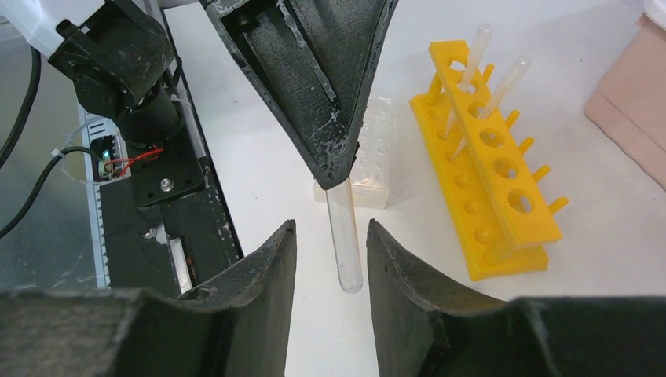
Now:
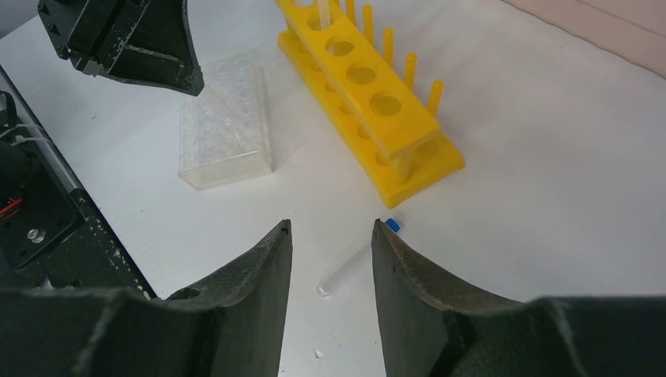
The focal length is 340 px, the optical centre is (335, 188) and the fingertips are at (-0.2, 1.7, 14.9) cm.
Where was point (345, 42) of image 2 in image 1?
[495, 136]
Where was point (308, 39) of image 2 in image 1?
[466, 122]
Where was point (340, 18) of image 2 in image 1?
[495, 115]
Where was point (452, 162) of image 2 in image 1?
[538, 264]
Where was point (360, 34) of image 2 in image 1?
[509, 135]
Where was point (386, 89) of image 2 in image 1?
[524, 190]
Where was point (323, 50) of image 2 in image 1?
[477, 136]
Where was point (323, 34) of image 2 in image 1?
[479, 123]
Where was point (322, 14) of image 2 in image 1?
[482, 106]
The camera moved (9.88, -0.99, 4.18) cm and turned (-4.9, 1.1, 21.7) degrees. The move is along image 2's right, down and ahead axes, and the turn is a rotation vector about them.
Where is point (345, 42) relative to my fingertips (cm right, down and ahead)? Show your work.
Match in image 1: (495, 136)
Lens distortion: small
Without the rotation = (495, 136) rotated by (4.9, -1.1, -21.7) degrees = (455, 51)
Shift in x = 455 − 345 = 110 px
Pixels from centre = 455 − 335 = 120 px
Depth = (focal length × move right − pixels from centre × move ahead) ÷ shift = (340 × 9.88 − 120 × 4.18) ÷ 110 = (3359.2 − 501.6) ÷ 110 = 2857.6 ÷ 110 = 26.0 cm
Right of the camera = (x − centre x) × depth ÷ focal length = (345 − 335) × 26.0 ÷ 340 = 0.8 cm
Down from the camera = (y − centre y) × depth ÷ focal length = (42 − 188) × 26.0 ÷ 340 = -11.2 cm
From the fingertips = (right, down, depth) − fingertips = (0.8, -11.2, 26.0) − (-0.2, 1.7, 14.9) = (1.0, -12.9, 11.1) cm
Between the fingers? no
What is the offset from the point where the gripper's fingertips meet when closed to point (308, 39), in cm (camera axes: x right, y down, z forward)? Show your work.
Match in image 1: (466, 122)
Lens distortion: small
Without the rotation = (466, 122) rotated by (4.9, -1.1, -21.7) degrees = (422, 49)
Shift in x = 422 − 308 = 114 px
Pixels from centre = 422 − 335 = 87 px
Depth = (focal length × move right − pixels from centre × move ahead) ÷ shift = (340 × 9.88 − 87 × 4.18) ÷ 114 = (3359.2 − 363.66) ÷ 114 = 2995.54 ÷ 114 = 26.3 cm
Right of the camera = (x − centre x) × depth ÷ focal length = (308 − 335) × 26.3 ÷ 340 = -2.1 cm
Down from the camera = (y − centre y) × depth ÷ focal length = (39 − 188) × 26.3 ÷ 340 = -11.5 cm
From the fingertips = (right, down, depth) − fingertips = (-2.1, -11.5, 26.3) − (-0.2, 1.7, 14.9) = (-1.9, -13.2, 11.4) cm
Between the fingers? no
